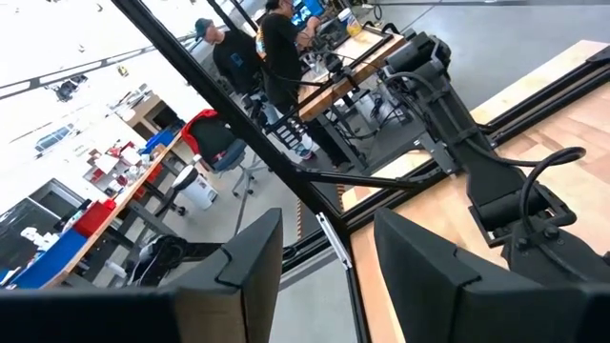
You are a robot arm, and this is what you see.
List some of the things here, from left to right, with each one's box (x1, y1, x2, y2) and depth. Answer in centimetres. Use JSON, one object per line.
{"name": "blue plastic bin", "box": [11, 229, 87, 289], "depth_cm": 284.4}
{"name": "wooden workbench", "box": [43, 134, 181, 288], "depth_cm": 372.6}
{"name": "red plastic bin", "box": [72, 201, 112, 238], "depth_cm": 327.3}
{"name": "black metal frame", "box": [112, 0, 610, 342], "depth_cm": 67.0}
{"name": "blue plastic bin", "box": [142, 130, 174, 154], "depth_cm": 521.9}
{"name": "white trash bin", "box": [172, 165, 217, 210], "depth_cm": 452.1}
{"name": "red and black chair", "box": [181, 110, 267, 196], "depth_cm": 385.9}
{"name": "wooden workbench", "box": [298, 30, 406, 121], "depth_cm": 231.7}
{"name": "white bucket", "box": [337, 8, 362, 36], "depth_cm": 260.3}
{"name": "wooden workbench", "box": [343, 41, 610, 343], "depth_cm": 52.2}

